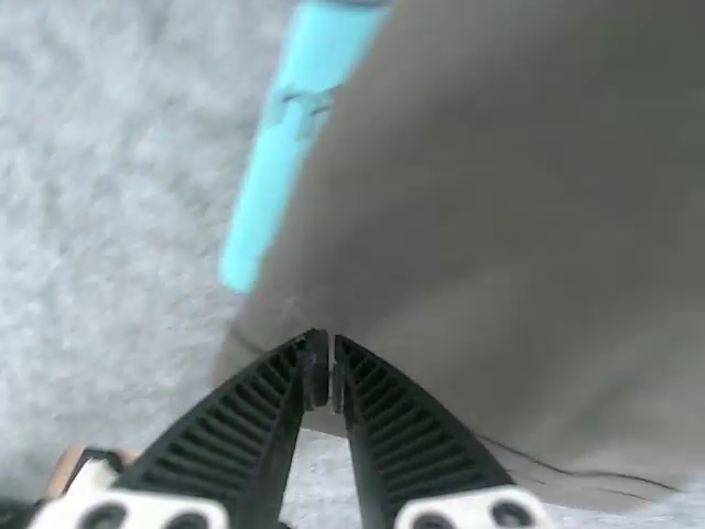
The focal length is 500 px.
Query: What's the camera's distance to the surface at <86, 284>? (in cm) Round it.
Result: 21 cm
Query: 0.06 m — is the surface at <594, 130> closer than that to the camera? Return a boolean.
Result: False
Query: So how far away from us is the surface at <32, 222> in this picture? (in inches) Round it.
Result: 8 in
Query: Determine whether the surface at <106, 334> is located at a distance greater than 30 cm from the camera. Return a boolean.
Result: False
